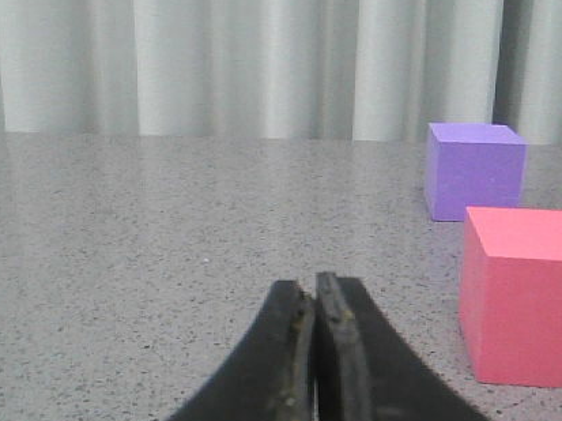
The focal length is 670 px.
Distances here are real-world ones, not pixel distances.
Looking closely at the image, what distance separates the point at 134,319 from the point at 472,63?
0.474 meters

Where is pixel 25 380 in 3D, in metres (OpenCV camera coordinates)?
(-0.110, 0.073, 0.300)

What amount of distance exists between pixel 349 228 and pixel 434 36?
31.9 centimetres

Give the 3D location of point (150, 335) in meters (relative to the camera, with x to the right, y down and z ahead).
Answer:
(-0.063, 0.061, 0.333)

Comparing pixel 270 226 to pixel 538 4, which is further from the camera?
pixel 538 4

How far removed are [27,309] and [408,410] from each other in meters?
0.320

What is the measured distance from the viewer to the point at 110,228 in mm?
469

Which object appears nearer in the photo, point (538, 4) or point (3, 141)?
point (538, 4)

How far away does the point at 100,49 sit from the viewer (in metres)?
0.737

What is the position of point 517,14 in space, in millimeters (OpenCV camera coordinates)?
(246, -203, 675)

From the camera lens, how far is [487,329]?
287 mm

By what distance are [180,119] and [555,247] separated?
0.512 meters

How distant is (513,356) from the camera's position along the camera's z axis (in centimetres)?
28.9

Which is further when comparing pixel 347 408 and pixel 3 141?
pixel 3 141

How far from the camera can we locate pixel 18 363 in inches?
12.32

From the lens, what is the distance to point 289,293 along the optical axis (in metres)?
0.116

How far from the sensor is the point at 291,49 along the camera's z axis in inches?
27.10

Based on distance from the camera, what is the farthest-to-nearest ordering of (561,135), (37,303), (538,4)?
1. (561,135)
2. (538,4)
3. (37,303)

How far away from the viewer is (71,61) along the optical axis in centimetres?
73.2

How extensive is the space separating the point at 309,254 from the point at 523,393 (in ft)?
0.556

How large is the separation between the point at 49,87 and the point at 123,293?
42.6cm

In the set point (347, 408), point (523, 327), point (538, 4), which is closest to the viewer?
point (347, 408)

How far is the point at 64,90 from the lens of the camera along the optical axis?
73.8cm
